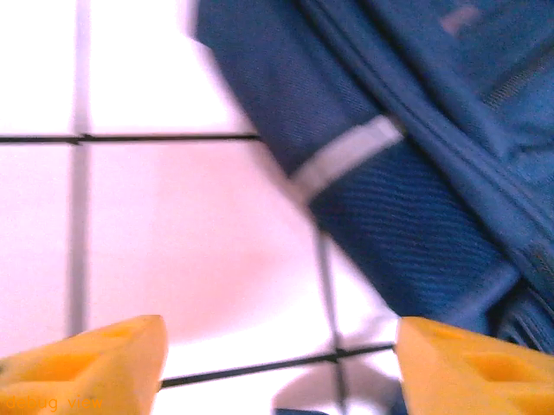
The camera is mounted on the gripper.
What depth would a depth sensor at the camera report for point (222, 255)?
5.6 inches.
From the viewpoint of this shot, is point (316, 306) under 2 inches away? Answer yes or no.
No.
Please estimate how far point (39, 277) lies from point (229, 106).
4.2 inches.
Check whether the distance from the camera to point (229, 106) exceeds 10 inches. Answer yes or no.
No.
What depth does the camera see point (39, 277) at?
5.0 inches.
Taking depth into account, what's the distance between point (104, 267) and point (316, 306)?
3.4 inches.
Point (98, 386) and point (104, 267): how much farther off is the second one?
2.8 inches.
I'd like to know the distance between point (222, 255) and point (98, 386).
3.3 inches.
